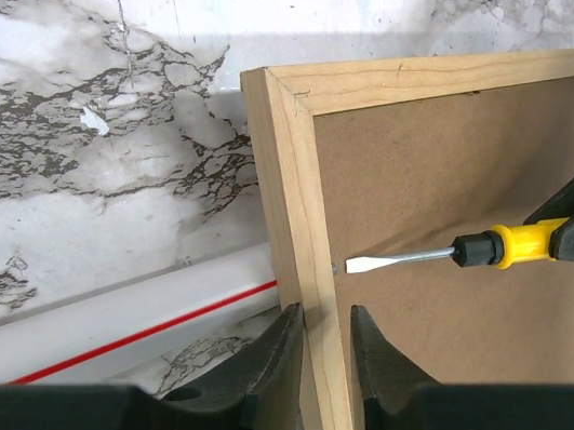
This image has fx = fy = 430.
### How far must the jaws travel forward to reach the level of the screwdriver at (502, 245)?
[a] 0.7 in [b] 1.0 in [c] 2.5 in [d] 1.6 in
d

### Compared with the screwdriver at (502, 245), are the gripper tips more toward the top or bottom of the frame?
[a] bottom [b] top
a

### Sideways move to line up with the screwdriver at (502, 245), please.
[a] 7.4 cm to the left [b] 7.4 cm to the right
b

